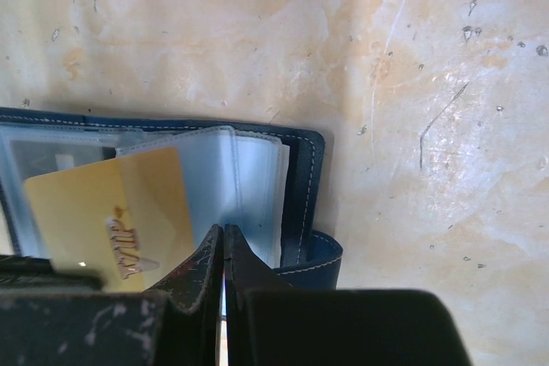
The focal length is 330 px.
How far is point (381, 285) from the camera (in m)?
0.140
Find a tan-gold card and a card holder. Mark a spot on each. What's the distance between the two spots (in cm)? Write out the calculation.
Tan-gold card: at (110, 203), depth ≈ 12.4 cm
Card holder: at (312, 252), depth ≈ 13.9 cm
Difference across the image ≈ 8.2 cm
Depth difference = 13.9 - 12.4 = 1.5 cm
Total distance = √(difference across the image² + depth difference²) = √(8.2² + 1.5²) = 8.3 cm
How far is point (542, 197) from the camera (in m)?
0.110
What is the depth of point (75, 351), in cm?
3.0
